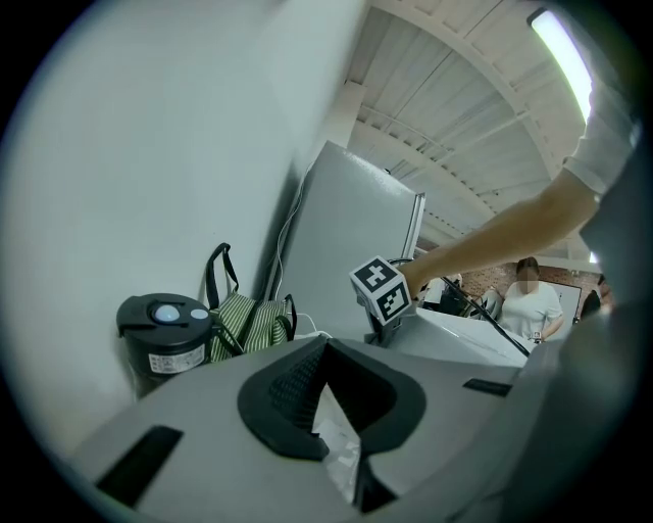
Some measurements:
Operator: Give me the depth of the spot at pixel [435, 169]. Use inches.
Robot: about 89.5in
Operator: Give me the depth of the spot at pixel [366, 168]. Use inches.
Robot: about 26.0in
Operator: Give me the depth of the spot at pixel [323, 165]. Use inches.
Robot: about 23.7in
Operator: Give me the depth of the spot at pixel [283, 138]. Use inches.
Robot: about 17.6in
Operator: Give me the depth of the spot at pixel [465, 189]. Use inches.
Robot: about 94.6in
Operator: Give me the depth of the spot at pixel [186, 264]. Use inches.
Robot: about 8.1in
